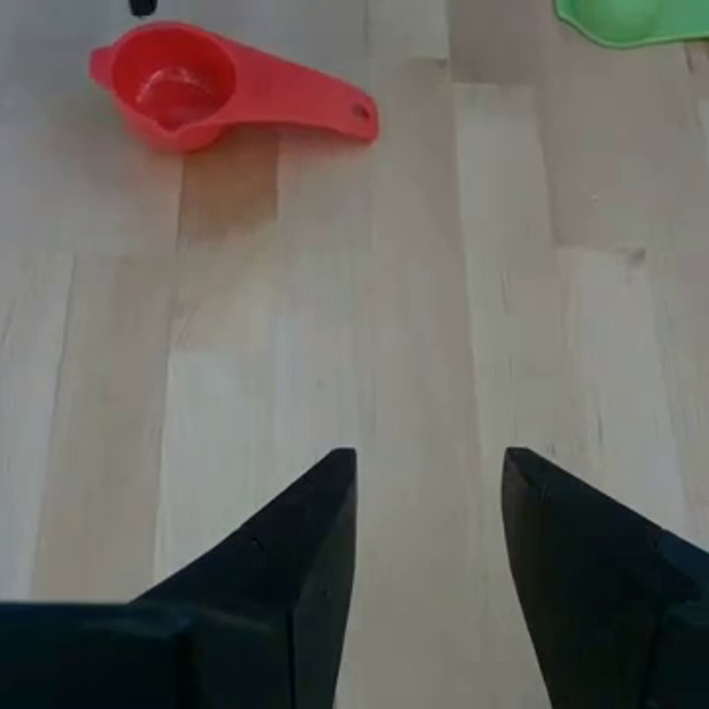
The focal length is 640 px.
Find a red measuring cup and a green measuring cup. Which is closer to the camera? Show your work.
Red measuring cup: at (193, 85), depth ≈ 32.0 cm
Green measuring cup: at (619, 28), depth ≈ 36.5 cm
Depths: 32.0 < 36.5
Answer: red measuring cup
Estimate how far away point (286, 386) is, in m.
0.290
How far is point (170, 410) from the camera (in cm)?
28.3
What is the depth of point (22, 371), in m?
0.282
